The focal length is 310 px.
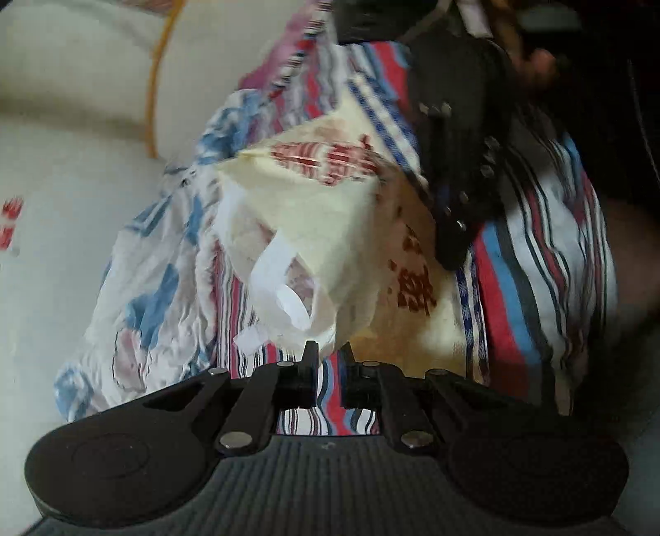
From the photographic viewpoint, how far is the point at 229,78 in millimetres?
959

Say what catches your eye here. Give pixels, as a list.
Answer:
- bag (313,215)

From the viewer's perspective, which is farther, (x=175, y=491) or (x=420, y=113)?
(x=420, y=113)

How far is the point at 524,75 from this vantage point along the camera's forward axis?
0.116m

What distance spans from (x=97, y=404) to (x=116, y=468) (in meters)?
0.814

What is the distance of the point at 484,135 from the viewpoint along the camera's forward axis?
0.363ft

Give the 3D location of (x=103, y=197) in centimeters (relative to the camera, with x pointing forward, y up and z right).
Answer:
(117.8, 37.6, -107.9)

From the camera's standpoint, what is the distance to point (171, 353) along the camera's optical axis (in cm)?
64.8

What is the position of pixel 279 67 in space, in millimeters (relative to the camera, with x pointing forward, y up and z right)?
(671, 544, -122)

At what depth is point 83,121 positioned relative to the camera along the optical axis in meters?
1.161

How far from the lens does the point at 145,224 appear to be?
2.717 ft

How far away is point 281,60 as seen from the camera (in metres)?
0.688

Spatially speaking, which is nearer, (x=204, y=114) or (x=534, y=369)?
(x=534, y=369)

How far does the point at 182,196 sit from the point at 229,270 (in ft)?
1.380

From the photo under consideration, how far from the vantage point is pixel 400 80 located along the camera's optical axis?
0.289m

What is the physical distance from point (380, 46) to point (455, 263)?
33.2 centimetres

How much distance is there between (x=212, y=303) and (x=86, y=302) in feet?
2.626

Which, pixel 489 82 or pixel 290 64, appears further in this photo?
pixel 290 64
